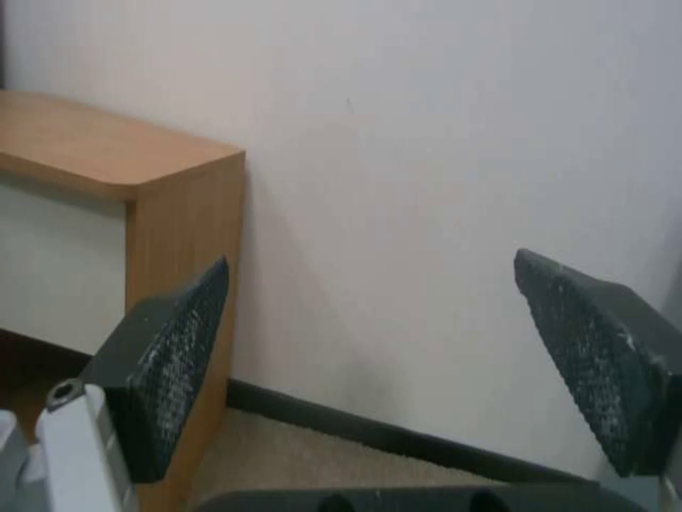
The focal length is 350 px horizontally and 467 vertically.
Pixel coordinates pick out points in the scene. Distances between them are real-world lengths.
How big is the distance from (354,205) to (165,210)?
370 mm

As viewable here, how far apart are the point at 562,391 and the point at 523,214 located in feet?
1.088

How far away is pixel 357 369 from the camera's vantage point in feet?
2.576

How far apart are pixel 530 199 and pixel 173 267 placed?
25.23 inches

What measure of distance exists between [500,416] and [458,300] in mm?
249

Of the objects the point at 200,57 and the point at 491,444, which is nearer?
the point at 200,57

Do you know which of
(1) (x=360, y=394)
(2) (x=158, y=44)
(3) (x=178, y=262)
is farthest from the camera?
(1) (x=360, y=394)

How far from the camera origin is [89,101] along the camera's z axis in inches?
26.17

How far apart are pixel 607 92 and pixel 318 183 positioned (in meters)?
0.549

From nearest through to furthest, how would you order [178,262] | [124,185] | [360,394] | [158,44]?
[124,185], [178,262], [158,44], [360,394]

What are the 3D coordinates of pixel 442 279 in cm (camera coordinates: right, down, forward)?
(21.6, 3.1, 71.9)

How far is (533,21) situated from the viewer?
1.951ft

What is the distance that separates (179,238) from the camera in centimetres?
45.4

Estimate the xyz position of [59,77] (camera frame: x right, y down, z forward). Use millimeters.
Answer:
(-542, -266, 656)

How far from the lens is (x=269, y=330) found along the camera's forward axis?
773 mm

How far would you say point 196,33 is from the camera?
0.625 meters

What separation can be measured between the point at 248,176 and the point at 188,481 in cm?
44.7

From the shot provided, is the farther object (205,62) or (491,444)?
(491,444)

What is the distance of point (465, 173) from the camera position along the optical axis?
664mm

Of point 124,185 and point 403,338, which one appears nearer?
point 124,185

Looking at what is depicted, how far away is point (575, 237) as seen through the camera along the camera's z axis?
0.683 meters

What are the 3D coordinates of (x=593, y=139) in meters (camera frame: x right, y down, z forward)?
(0.479, -0.172, 0.637)

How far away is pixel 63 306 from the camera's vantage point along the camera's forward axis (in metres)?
0.387
